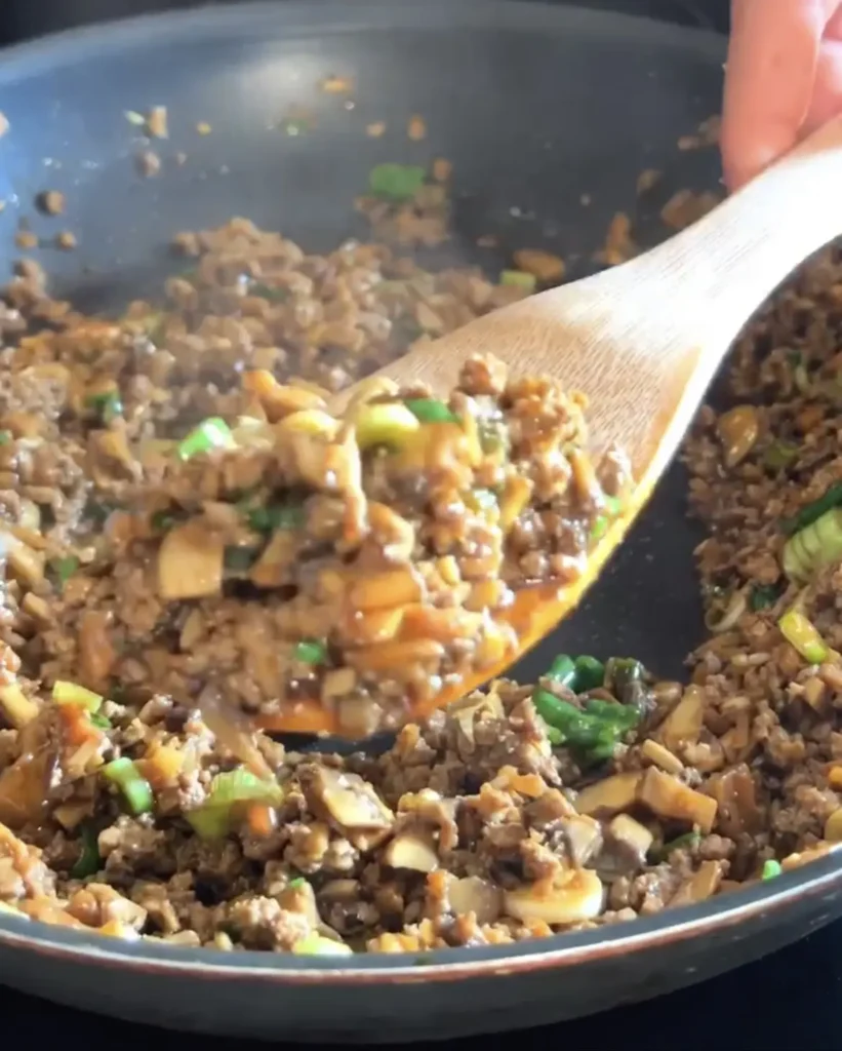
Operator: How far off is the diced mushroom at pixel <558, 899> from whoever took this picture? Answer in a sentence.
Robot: The distance from the camera to the diced mushroom at pixel <558, 899> is 34.3 centimeters.
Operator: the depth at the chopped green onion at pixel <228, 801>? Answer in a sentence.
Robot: Seen from the camera, the chopped green onion at pixel <228, 801> lies at a depth of 36.7 centimeters.
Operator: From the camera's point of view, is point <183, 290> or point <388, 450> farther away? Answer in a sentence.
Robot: Of point <388, 450> and point <183, 290>, the one farther from the camera is point <183, 290>.
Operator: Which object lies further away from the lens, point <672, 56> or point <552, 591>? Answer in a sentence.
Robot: Checking point <672, 56> against point <552, 591>, the farther from the camera turns out to be point <672, 56>.
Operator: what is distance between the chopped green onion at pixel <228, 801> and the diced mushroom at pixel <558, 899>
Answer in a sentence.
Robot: distance from the chopped green onion at pixel <228, 801> to the diced mushroom at pixel <558, 899> is roughly 6.5 centimeters
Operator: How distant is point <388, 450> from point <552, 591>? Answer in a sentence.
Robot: The vector from point <552, 591> to point <388, 450> has a length of 4.1 centimeters.
